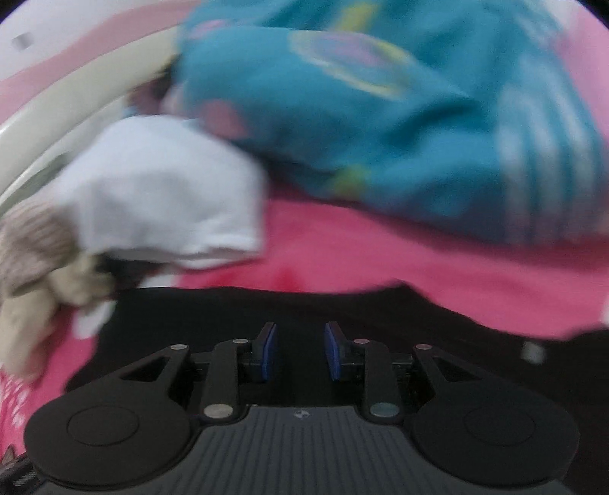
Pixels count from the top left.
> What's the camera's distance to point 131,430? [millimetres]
42 millimetres.
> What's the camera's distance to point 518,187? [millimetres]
137 millimetres.
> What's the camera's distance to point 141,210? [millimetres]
236 millimetres.
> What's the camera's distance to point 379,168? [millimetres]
218 millimetres.
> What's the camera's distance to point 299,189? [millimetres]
306 millimetres.
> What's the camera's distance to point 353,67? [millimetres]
201 millimetres.
